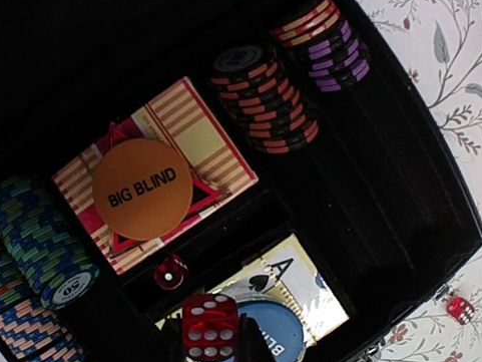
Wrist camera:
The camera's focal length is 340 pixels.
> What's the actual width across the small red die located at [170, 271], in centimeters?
1.9 centimeters
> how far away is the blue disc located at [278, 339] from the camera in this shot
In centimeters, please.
15.7 centimeters
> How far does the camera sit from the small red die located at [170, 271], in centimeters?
17.7 centimeters
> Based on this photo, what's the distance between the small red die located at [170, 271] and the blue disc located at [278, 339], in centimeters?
6.8 centimeters
